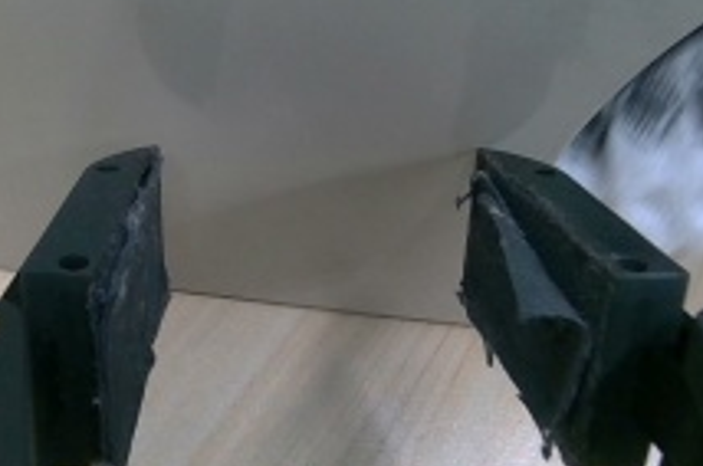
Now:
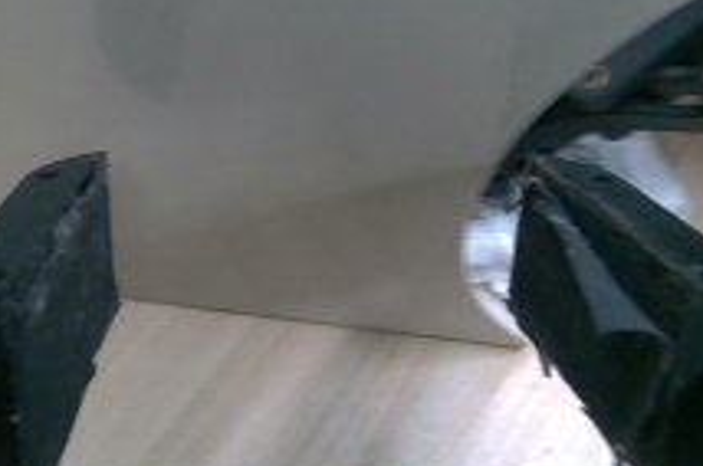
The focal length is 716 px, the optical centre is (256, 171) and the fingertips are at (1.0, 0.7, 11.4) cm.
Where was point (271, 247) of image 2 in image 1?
[297, 233]
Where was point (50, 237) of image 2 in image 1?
[123, 227]
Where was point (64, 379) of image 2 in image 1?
[133, 364]
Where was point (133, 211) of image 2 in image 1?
[178, 204]
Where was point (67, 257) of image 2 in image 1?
[139, 246]
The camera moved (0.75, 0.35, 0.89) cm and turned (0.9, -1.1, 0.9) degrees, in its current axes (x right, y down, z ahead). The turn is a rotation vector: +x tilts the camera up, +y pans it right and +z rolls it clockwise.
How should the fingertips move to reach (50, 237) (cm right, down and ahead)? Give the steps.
Same point in image 1: (123, 227)
Lens distortion: small
Corrected for the turn = (123, 227) rotated by (-0.9, 1.1, -0.9) degrees = (138, 240)
Disparity in x = 138 - 50 = 88 px
Pixels from centre = 138 - 256 = -118 px
Depth = (focal length · move right - pixels from centre · move ahead) / disparity = (716 · 0.75 - (-118) · 0.89) / 88 = (537 - (-105.02)) / 88 = 642.02 / 88 = 7.3 cm
Right of the camera = (x - centre x) · depth / focal length = (50 - 256) · 7.3 / 716 = -2.1 cm
Down from the camera = (y - centre y) · depth / focal length = (237 - 171) · 7.3 / 716 = 0.7 cm
From the fingertips = (right, down, depth) - fingertips = (-2.1, 0.7, 7.3) - (1.0, 0.7, 11.4) = (-3.1, 0.0, -4.1) cm
Between the fingers? maybe
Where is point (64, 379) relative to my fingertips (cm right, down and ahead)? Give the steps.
Same point in image 1: (133, 364)
Lens distortion: small
Corrected for the turn = (133, 364) rotated by (-0.9, 1.1, -0.9) degrees = (150, 377)
Disparity in x = 150 - 64 = 86 px
Pixels from centre = 150 - 256 = -106 px
Depth = (focal length · move right - pixels from centre · move ahead) / disparity = (716 · 0.75 - (-106) · 0.89) / 86 = (537 - (-94.34)) / 86 = 631.34 / 86 = 7.3 cm
Right of the camera = (x - centre x) · depth / focal length = (64 - 256) · 7.3 / 716 = -2.0 cm
Down from the camera = (y - centre y) · depth / focal length = (379 - 171) · 7.3 / 716 = 2.1 cm
From the fingertips = (right, down, depth) - fingertips = (-2.0, 2.1, 7.3) - (1.0, 0.7, 11.4) = (-3.0, 1.4, -4.1) cm
Between the fingers? maybe
